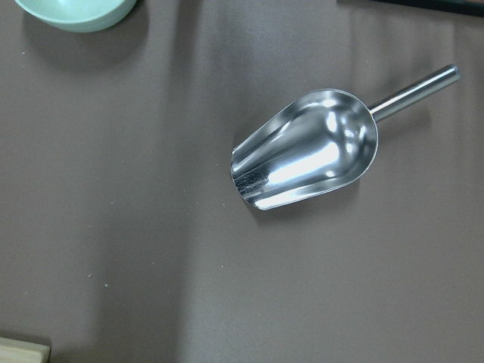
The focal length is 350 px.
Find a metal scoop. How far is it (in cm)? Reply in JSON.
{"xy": [318, 145], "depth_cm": 35.0}
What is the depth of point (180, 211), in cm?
36.3
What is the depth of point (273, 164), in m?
0.353
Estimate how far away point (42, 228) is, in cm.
35.5
